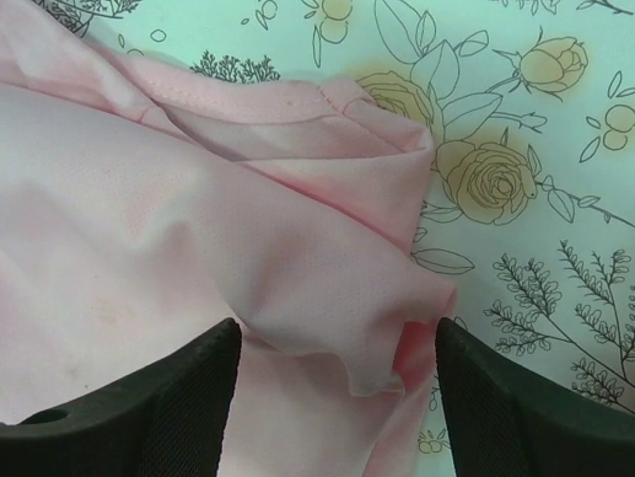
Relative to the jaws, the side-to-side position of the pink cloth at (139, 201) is 6 centimetres left.
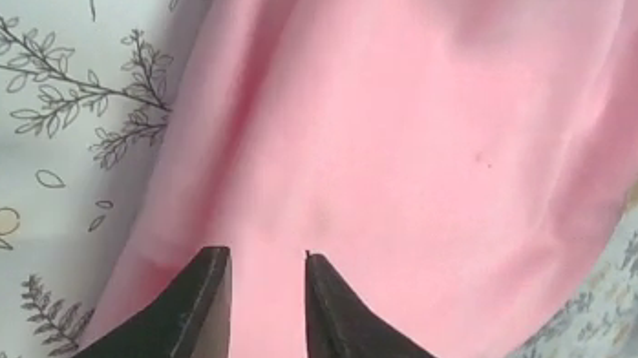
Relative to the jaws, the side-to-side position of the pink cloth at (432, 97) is 5 centimetres right.
